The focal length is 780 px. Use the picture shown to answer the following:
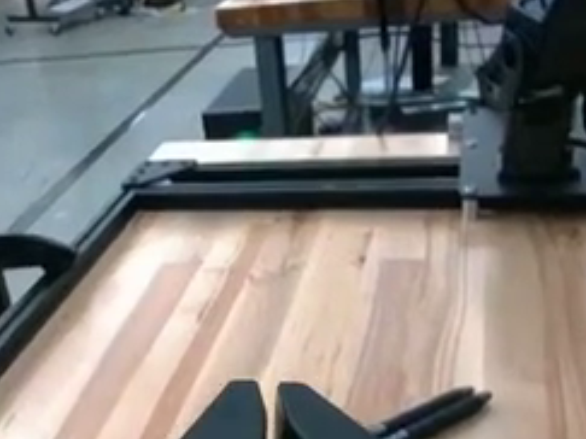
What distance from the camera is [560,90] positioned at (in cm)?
66.1

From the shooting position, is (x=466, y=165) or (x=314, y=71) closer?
(x=466, y=165)

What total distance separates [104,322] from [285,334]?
143 mm

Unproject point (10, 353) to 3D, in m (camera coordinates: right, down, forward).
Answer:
(-0.207, 0.097, 0.547)

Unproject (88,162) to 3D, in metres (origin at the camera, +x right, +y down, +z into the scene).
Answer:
(-0.972, -0.265, 3.637)

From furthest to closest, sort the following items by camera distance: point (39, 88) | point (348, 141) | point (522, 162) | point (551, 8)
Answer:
1. point (39, 88)
2. point (348, 141)
3. point (522, 162)
4. point (551, 8)

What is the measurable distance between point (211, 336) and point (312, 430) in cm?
47.7

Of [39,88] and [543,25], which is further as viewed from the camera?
[39,88]

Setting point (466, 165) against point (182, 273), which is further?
point (466, 165)

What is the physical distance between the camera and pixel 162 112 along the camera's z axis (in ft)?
13.76

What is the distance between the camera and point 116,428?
469mm

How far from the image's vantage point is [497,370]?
49.2 cm

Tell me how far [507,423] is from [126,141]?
3545 millimetres

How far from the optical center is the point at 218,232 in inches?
27.96

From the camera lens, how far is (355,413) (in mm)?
464

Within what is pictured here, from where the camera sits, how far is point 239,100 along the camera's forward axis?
2242 mm

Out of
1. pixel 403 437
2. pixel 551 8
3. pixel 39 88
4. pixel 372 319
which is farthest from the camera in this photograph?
pixel 39 88

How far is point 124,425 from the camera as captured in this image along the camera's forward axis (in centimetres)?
47.1

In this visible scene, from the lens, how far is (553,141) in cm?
67.7

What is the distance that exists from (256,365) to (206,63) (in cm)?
463.3

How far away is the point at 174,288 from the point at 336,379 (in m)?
0.18

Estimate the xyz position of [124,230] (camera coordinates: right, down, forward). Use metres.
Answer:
(-0.161, 0.011, 0.729)

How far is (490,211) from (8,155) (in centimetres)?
354.5
